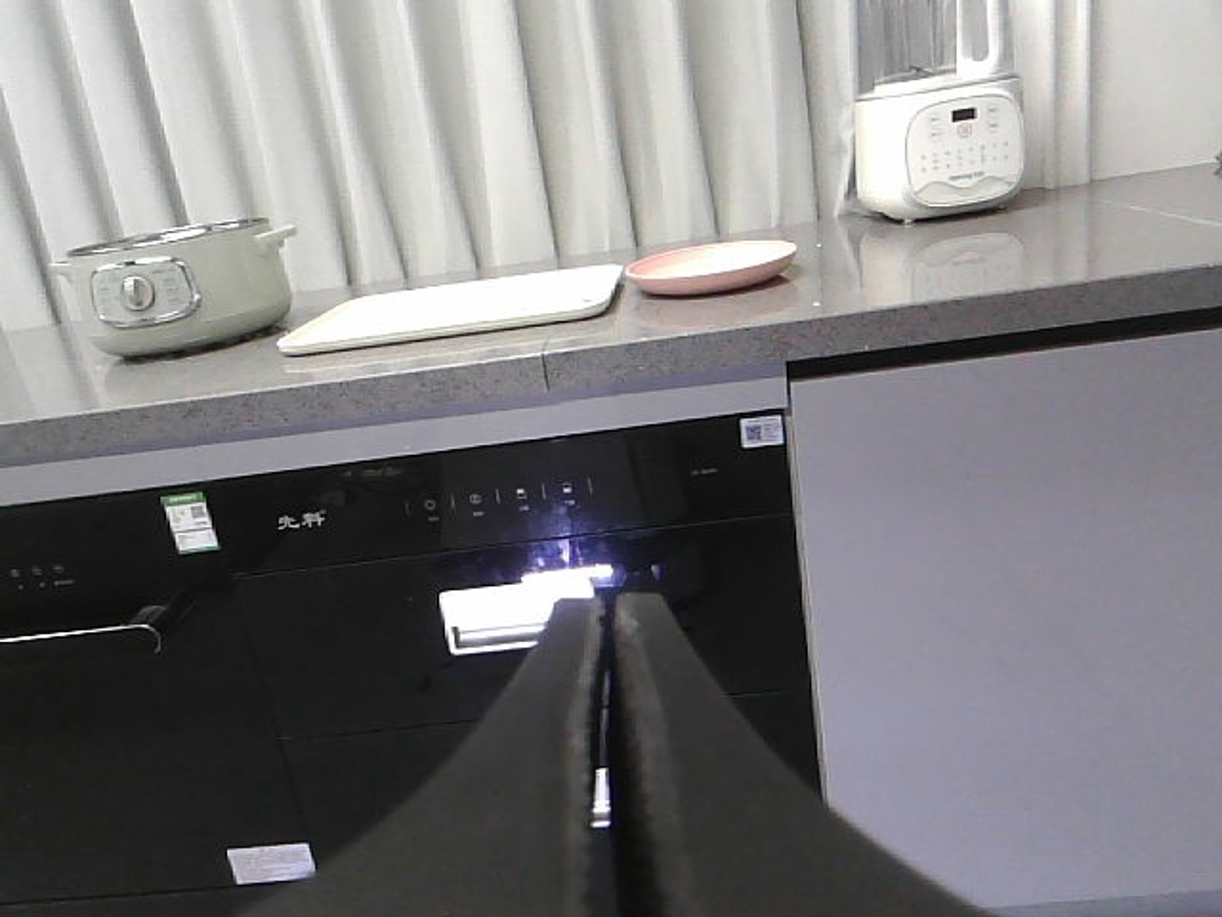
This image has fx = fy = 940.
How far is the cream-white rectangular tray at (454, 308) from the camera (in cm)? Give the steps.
True size ≈ 38.6 cm
Opposite edges: (296, 329), (614, 288)
Size in pixels = √((614 - 296)² + (329 - 288)²) = 321 px
Depth = focal length · true size / size in pixels = 940 · 38.6 / 321 = 113.0 cm
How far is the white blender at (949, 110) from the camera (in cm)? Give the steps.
True size ≈ 20.9 cm
Opposite edges: (854, 110), (1020, 110)
Size in pixels = 1020 - 854 = 166 px
Depth = focal length · true size / size in pixels = 940 · 20.9 / 166 = 118.3 cm
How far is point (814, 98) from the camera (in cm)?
141.9
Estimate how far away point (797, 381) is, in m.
0.90
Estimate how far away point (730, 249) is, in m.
1.17
